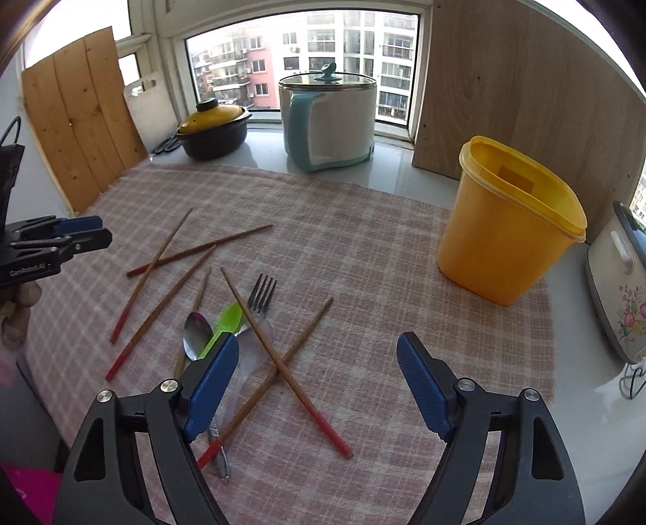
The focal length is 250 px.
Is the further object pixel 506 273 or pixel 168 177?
pixel 168 177

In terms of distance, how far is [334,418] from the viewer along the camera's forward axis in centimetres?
18.0

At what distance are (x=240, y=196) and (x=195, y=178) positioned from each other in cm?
13.5

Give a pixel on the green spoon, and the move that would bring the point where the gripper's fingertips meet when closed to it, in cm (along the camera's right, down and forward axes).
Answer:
(226, 323), offset (-9.2, 1.8, 10.1)

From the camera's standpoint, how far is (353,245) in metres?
0.295

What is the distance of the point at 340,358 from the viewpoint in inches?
8.41

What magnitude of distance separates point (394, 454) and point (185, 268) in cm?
30.4

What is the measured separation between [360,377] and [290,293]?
111 millimetres

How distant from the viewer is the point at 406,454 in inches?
6.10

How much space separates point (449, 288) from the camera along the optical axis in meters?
0.254

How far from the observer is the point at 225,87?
0.547 metres

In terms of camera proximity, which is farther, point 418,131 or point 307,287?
point 418,131

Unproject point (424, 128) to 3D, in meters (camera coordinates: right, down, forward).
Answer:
(0.189, -0.250, 0.361)

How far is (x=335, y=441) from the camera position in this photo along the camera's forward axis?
0.164 metres

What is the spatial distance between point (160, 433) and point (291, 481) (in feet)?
0.528

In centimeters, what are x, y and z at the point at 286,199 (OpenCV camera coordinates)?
(-4.7, -10.2, 35.2)

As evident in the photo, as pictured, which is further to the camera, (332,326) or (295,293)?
(295,293)

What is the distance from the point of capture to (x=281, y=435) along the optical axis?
17.2cm
